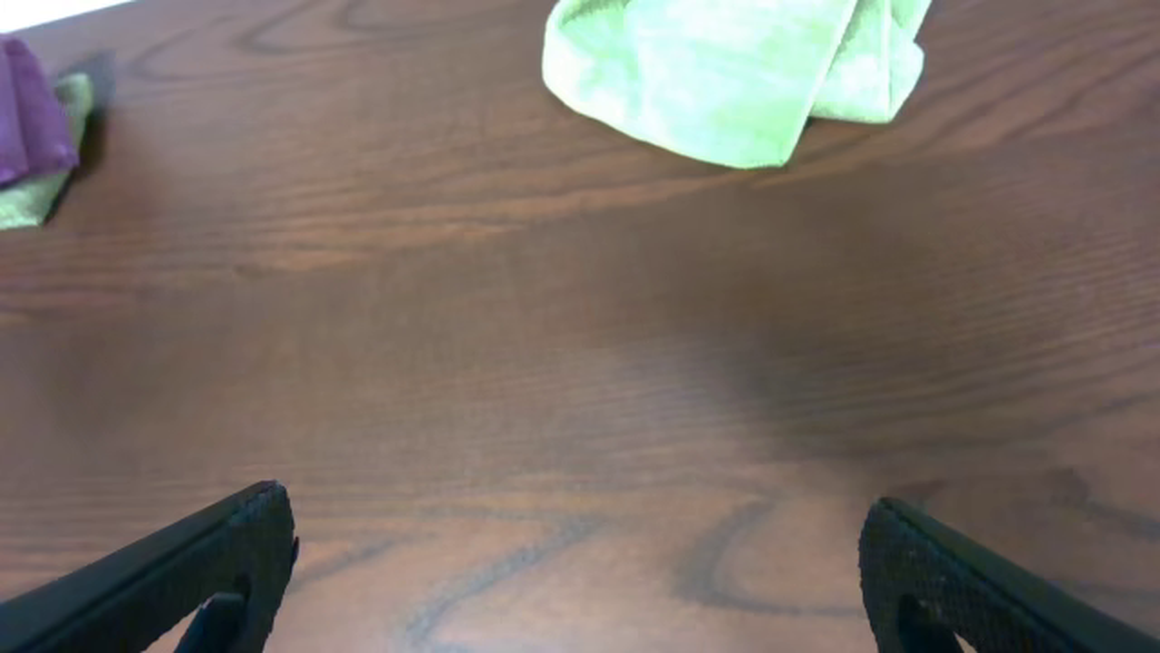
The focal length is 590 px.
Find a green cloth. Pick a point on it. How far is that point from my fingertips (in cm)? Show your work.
Where the fingertips would meet: pixel (573, 540), depth ≈ 9.5 cm
Green cloth: pixel (707, 73), depth ≈ 36.0 cm
Forward = object depth - fingertip depth = 36.0 - 9.5 = 26.5 cm
Right of the fingertips ≈ 8.2 cm
Down from the fingertips ≈ -18.9 cm
Distance = √(forward² + right² + down²) = √(26.5² + 8.2² + (-18.9)²) = 33.6 cm
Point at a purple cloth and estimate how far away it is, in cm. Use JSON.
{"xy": [38, 151], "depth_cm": 44.5}
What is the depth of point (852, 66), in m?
0.331
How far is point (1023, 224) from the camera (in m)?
0.309
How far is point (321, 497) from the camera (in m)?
0.324
